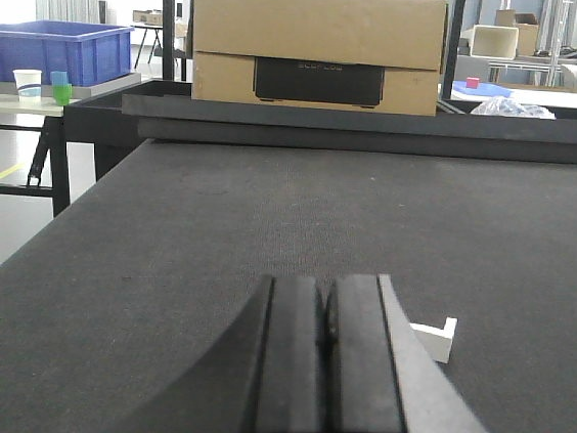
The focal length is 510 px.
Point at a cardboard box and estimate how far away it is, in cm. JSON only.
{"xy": [271, 44], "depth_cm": 90.9}
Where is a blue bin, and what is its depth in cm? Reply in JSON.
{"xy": [92, 51], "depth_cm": 147.2}
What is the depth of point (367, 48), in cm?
92.3
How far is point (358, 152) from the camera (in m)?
0.950
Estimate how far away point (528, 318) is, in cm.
44.0
